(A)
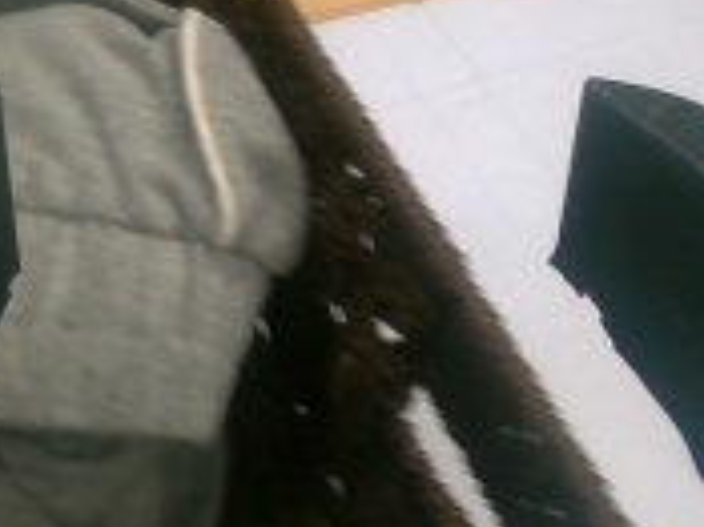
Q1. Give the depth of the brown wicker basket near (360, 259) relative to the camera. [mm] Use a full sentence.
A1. From the lens, the brown wicker basket near (360, 259) is about 186 mm away.

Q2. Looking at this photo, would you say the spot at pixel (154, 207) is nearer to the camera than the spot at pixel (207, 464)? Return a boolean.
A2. True

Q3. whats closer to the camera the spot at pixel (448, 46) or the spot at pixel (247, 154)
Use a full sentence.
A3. Comparing the spot at pixel (448, 46) with the spot at pixel (247, 154), the nearer to the camera is the spot at pixel (247, 154).

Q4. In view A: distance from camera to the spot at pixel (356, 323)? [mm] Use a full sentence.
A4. The estimated depth of the spot at pixel (356, 323) from the camera is 196 mm.

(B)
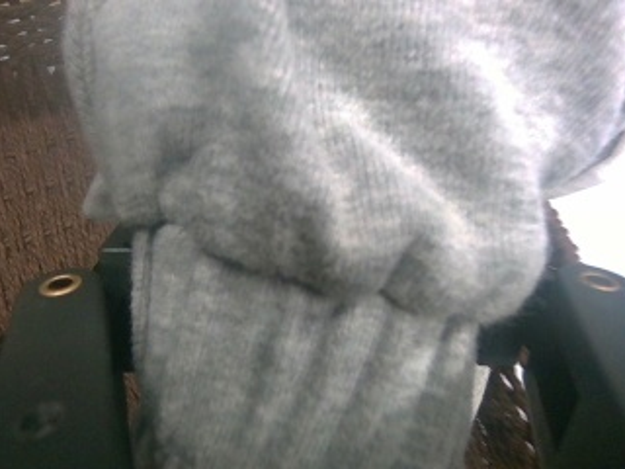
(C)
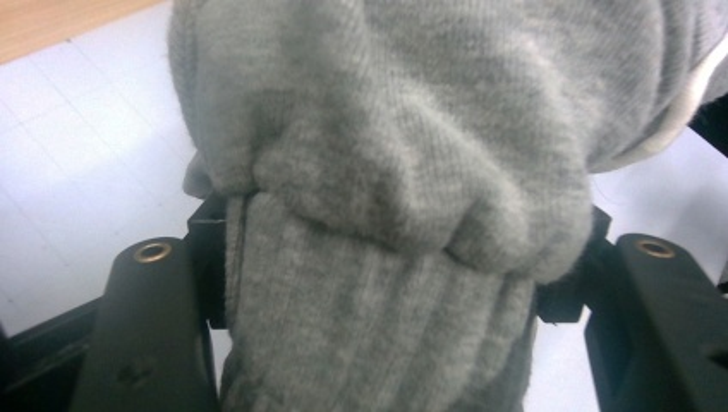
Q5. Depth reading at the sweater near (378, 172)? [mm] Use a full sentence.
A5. Looking through the camera, the sweater near (378, 172) is about 65 mm away.

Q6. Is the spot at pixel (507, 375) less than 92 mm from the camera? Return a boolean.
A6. True

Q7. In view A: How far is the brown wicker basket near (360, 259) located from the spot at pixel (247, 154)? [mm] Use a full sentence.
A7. In the real scene, the brown wicker basket near (360, 259) and the spot at pixel (247, 154) are separated by 32 mm, point to point.

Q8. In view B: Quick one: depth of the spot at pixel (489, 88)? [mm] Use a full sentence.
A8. The distance from the camera to the spot at pixel (489, 88) is 71 mm.

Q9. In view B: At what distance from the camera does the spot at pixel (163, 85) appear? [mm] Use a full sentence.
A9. The spot at pixel (163, 85) sits 72 mm from the camera.

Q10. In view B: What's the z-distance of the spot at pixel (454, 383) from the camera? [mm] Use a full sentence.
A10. The camera sees the spot at pixel (454, 383) at a depth of 74 mm.

